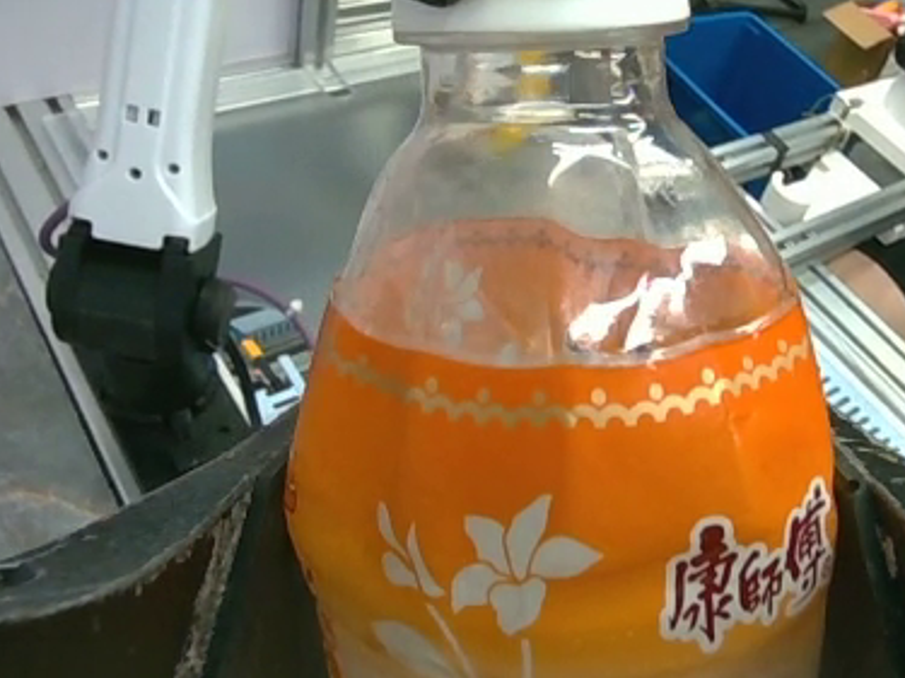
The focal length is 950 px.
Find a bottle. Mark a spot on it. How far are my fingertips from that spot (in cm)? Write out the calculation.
Where the fingertips would meet: at (563, 379), depth ≈ 14.9 cm
Bottle: at (563, 474), depth ≈ 8.0 cm
Forward = object depth − fingertip depth = 8.0 − 14.9 = -6.9 cm
Right of the fingertips ≈ 0.1 cm
Down from the fingertips ≈ -0.1 cm
Total distance = √(forward² + right² + down²) = √((-6.9)² + 0.1² + (-0.1)²) = 6.9 cm
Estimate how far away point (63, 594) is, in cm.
6.3
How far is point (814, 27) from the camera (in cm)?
296.9
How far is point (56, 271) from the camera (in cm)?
47.4
